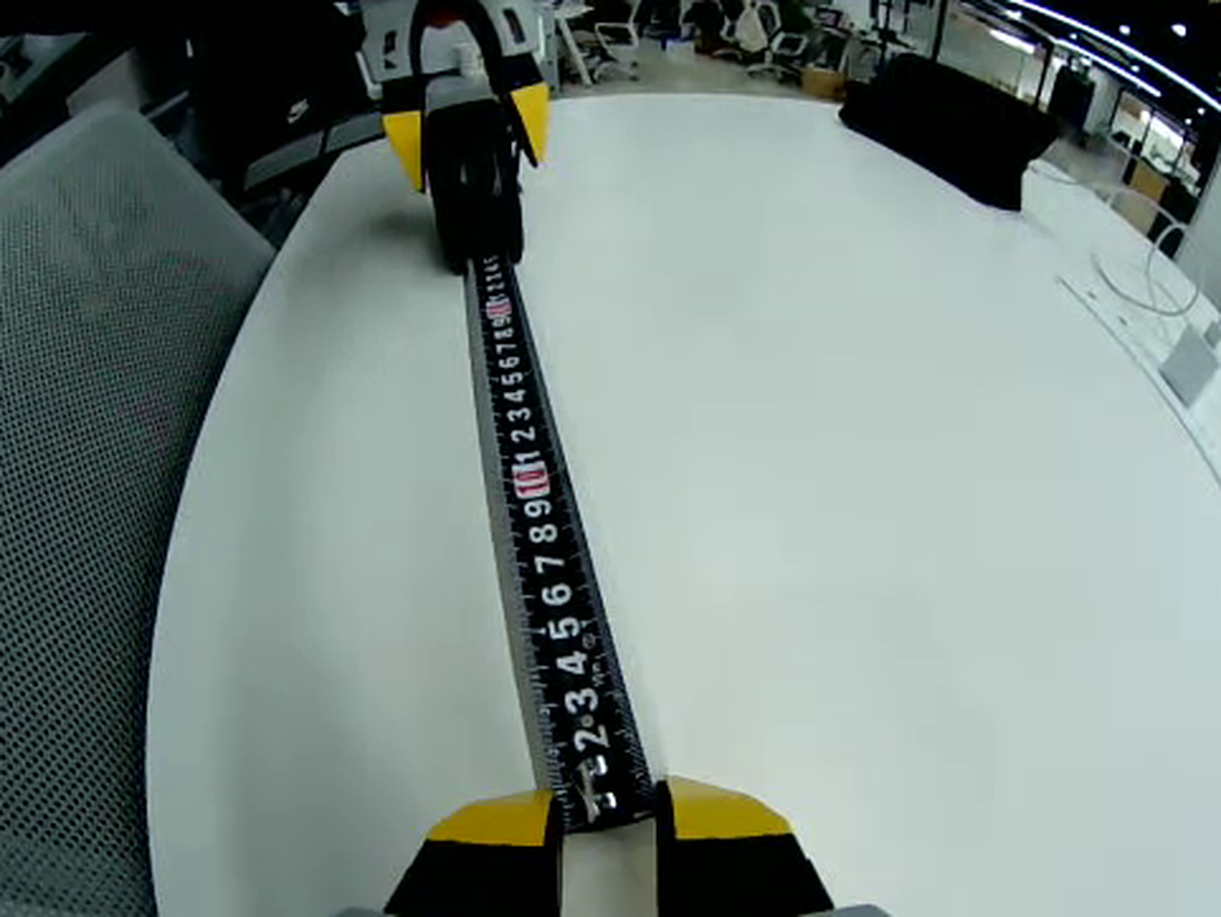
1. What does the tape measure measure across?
About 25 mm
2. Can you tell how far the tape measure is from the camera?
About 135 mm
